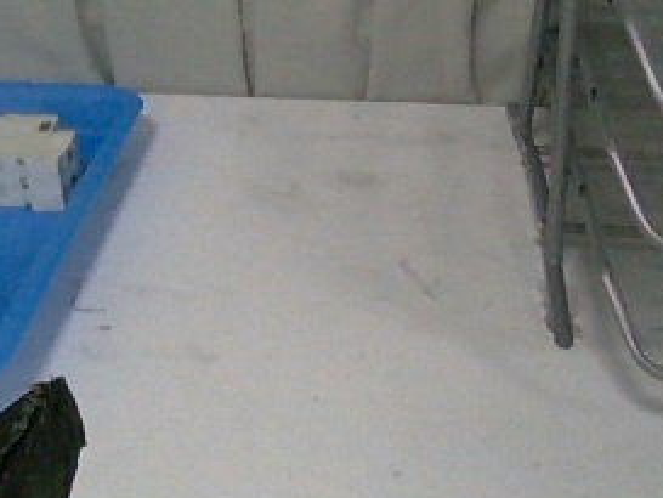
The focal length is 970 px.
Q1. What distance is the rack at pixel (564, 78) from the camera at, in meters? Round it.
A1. 0.50 m

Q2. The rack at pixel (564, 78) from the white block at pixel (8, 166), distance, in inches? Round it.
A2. 13 in

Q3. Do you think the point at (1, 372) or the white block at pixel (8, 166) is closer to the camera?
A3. the point at (1, 372)

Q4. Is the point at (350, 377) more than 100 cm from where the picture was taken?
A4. no

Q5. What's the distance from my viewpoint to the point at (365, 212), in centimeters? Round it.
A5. 61 cm

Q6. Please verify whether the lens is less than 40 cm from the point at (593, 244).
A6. no

